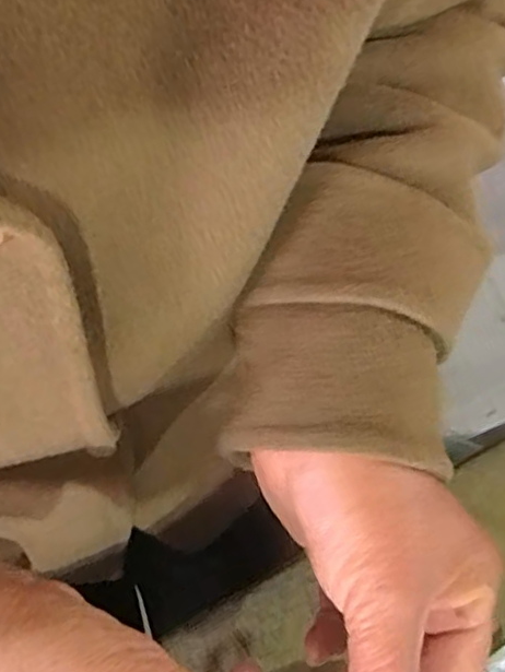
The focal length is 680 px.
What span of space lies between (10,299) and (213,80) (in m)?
0.084

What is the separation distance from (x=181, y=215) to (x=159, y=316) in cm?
3.6

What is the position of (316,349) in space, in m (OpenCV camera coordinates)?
(0.021, 0.004, 0.225)

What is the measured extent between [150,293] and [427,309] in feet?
0.305

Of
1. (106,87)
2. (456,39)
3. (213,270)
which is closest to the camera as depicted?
(106,87)

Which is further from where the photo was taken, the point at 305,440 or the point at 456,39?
the point at 456,39

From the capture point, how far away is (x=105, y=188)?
199mm

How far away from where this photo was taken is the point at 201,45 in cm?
18.2

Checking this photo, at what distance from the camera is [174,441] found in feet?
1.243

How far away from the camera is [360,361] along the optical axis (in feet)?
0.717

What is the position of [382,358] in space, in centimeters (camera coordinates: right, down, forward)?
(4.2, 0.8, 22.1)

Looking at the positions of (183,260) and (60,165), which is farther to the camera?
(183,260)

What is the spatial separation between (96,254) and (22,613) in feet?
0.366

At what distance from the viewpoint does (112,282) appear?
21.8 centimetres

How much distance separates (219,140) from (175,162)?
0.56 inches

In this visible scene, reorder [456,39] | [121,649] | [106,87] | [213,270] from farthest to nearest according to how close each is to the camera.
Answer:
[456,39]
[213,270]
[121,649]
[106,87]

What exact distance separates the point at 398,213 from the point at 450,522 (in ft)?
0.354

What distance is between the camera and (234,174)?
0.203 metres

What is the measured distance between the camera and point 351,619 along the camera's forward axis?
0.687 feet

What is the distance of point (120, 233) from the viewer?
211 millimetres

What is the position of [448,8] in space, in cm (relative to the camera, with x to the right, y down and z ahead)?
(7.6, -12.7, 26.7)

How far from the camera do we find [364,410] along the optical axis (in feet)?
0.698

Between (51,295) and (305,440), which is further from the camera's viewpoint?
(305,440)
